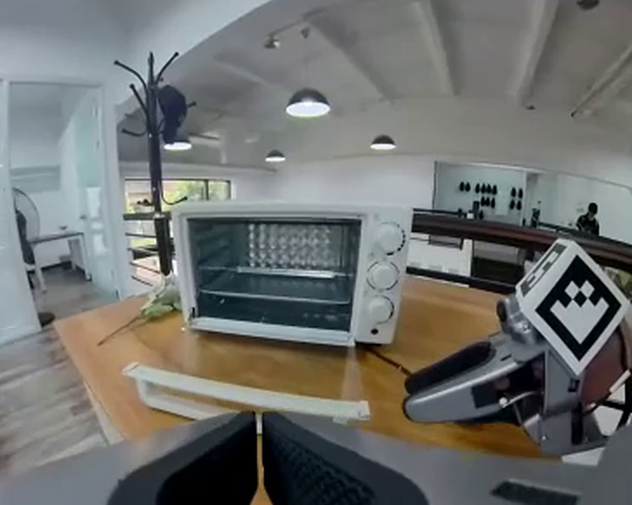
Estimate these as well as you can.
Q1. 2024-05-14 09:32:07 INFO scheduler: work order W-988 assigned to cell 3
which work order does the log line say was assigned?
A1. The log line says work order W-988 was assigned.

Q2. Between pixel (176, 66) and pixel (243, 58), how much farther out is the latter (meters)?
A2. 2.07m

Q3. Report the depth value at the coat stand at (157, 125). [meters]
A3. 0.95m

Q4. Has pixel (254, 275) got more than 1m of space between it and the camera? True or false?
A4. false

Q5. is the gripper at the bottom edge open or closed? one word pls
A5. Closed

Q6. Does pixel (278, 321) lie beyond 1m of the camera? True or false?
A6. false

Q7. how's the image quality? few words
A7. Bright but a bit soft, with wide-angle distortion

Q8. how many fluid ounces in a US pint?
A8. 16 US fluid ounces

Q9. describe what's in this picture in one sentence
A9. A white toaster oven sits on a wooden table with a white handle-like piece in front of it, a second gripper with a black-and-white marker on the right, and a bright room with a coat stand behind.

